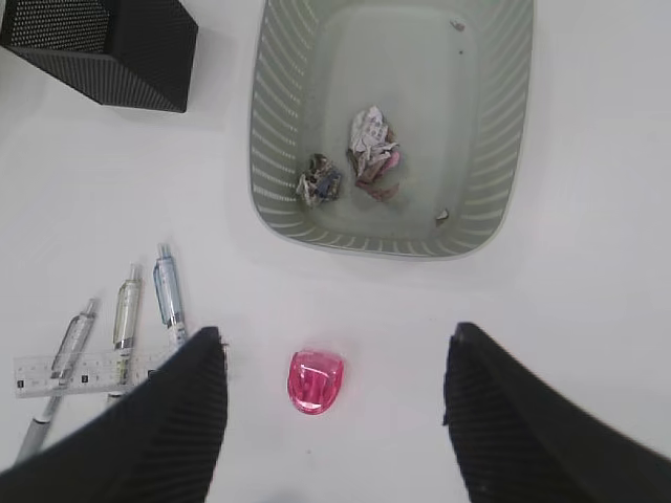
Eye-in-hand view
In gripper-forward terms, how far away is the pink sharpener from the tips?
[1] 34 cm
[2] 6 cm
[3] 10 cm
[4] 19 cm

4

In gripper-forward terms, how far away is the grey pen at column 80, row 327 from the tips?
[1] 16 cm
[2] 23 cm
[3] 11 cm

2

how far to strafe and how far to raise or lower to aim at the pink sharpener
[1] 1 cm left, 16 cm up
[2] 1 cm left, 16 cm down

2

You're trying to reach the grey pen at column 80, row 327. Move left or right?
[1] left
[2] right

1

